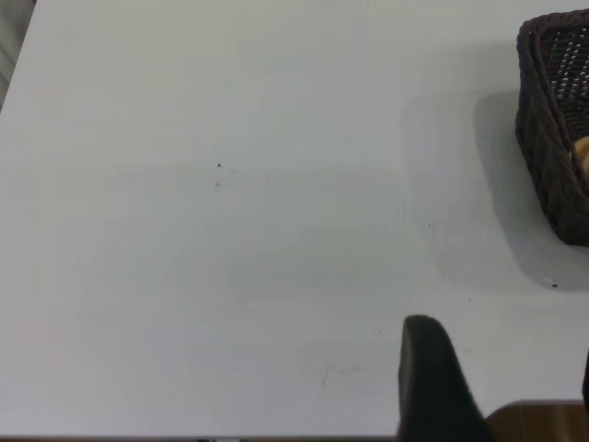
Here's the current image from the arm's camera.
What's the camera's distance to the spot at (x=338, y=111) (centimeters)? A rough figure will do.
53
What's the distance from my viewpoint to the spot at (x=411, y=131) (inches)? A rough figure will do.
20
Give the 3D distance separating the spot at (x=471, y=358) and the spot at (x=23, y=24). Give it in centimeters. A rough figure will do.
59
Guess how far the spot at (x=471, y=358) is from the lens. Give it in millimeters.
421
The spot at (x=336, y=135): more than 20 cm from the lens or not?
Yep.
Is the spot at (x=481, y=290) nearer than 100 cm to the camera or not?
Yep.
